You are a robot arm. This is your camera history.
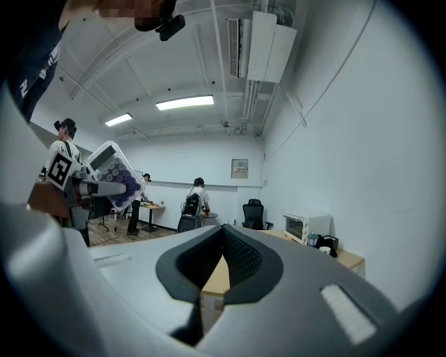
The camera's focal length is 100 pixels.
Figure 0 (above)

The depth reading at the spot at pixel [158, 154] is 9.9ft.
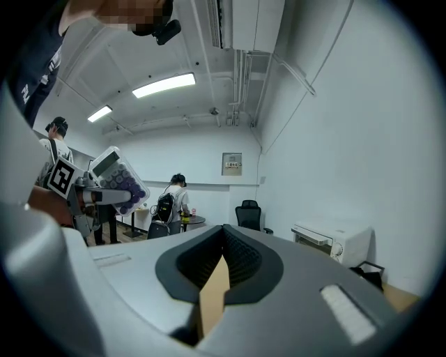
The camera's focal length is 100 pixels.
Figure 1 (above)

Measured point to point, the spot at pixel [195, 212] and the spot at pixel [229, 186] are 3.0ft apart.
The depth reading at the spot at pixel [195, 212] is 6.9ft.
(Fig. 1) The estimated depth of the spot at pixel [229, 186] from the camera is 7.4ft.
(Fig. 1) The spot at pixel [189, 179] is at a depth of 7.6ft.
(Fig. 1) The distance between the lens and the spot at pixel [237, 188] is 7.3ft.
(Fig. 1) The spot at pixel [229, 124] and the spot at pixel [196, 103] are 3.0ft apart.
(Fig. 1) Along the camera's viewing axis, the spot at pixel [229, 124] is 8.1ft out.
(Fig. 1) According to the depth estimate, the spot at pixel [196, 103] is 6.8ft from the camera.
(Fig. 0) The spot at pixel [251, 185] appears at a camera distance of 8.6ft.
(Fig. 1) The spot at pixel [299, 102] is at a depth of 2.7ft.
